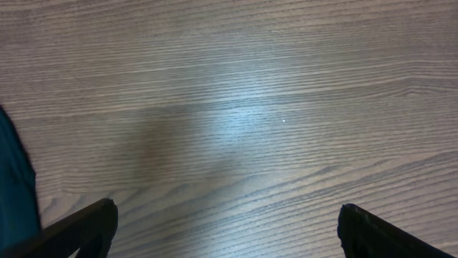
### how far forward must the claw go to be level with the black garment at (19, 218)
Report lengths in cm.
11.0

### Compute the lateral displacement of the black garment from the center of the fingertips. Report lengths in cm.
left: 22.8

### Up or down in my own frame, to aim at the black garment?
down

